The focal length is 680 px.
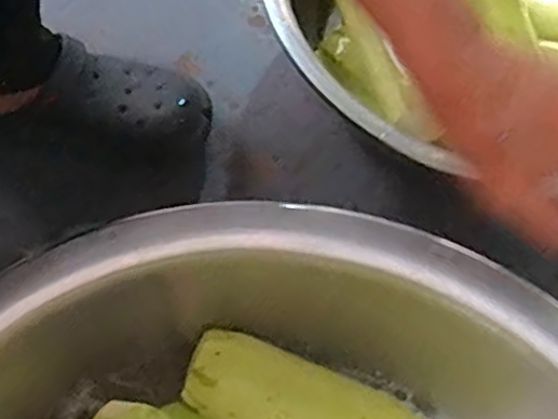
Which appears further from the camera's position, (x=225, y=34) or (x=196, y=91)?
(x=225, y=34)

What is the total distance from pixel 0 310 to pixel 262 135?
316mm

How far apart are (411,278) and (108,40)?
0.47 m

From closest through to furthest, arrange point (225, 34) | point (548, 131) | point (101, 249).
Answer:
1. point (548, 131)
2. point (101, 249)
3. point (225, 34)

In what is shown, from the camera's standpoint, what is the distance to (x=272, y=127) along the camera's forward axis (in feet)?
2.08

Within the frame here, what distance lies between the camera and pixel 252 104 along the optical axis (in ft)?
2.11

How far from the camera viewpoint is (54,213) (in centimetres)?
59.4

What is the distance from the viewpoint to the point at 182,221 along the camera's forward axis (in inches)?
15.86

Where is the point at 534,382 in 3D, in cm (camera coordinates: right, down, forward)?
(14.8, 10.2, 42.2)

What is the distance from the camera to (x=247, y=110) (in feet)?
2.10

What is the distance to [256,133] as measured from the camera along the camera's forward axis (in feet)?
2.08

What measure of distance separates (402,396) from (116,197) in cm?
29.2

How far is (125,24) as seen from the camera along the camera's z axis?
0.74m

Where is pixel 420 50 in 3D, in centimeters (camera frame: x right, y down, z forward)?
(6.7, -7.7, 34.6)

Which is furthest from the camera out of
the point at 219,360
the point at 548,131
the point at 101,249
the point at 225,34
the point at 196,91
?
the point at 225,34

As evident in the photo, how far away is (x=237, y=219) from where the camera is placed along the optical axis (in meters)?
0.41

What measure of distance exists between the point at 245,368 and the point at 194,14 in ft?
1.34

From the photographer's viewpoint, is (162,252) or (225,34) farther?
(225,34)

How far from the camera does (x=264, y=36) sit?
67.7 centimetres

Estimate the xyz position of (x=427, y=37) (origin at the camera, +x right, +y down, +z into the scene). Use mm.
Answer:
(70, -82, 342)

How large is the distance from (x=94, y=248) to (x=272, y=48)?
343 mm

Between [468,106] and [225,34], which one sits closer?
[468,106]

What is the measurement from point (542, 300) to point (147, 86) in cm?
34.9
